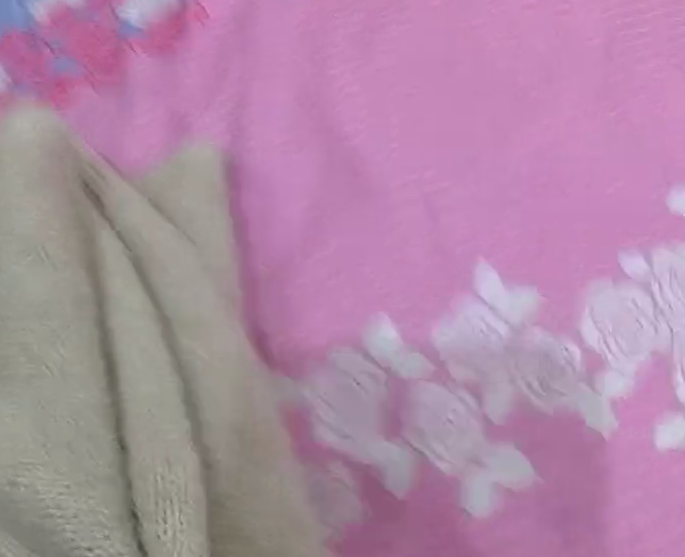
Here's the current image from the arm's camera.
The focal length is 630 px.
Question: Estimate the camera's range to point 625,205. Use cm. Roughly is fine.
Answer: 19 centimetres

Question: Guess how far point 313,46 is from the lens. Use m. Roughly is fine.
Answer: 0.25 metres

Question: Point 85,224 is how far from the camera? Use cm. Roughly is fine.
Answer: 18 centimetres

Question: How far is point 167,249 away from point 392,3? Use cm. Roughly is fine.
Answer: 15 centimetres

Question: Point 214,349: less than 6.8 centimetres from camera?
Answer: No

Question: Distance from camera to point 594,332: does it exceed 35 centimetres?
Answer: No

